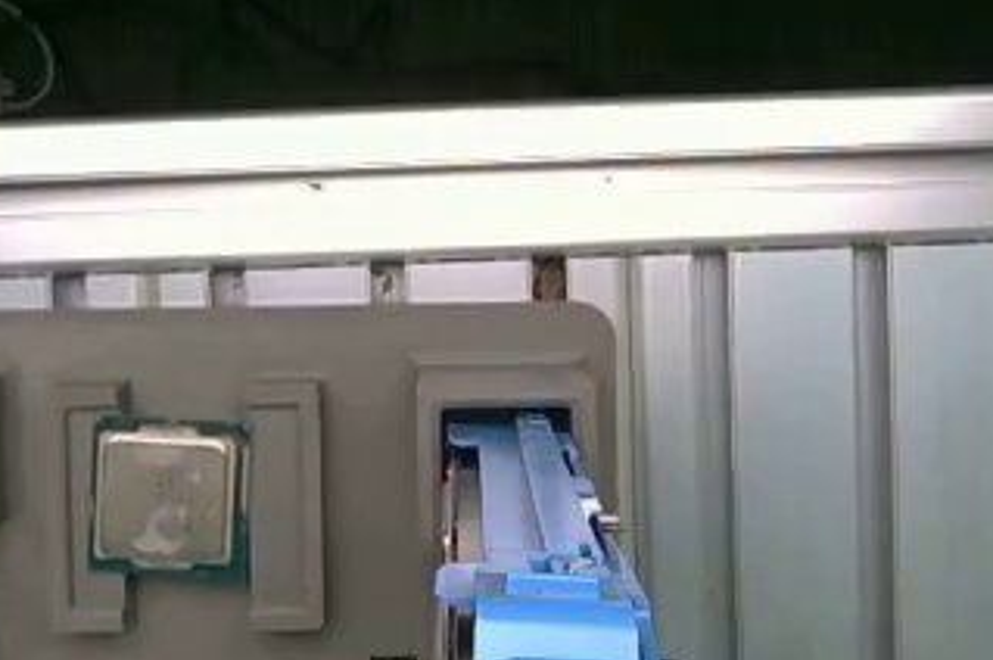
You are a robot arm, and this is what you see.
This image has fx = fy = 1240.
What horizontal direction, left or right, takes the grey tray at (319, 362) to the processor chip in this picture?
Left
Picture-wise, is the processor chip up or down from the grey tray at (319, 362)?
Down
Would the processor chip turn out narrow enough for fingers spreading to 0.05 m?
Yes
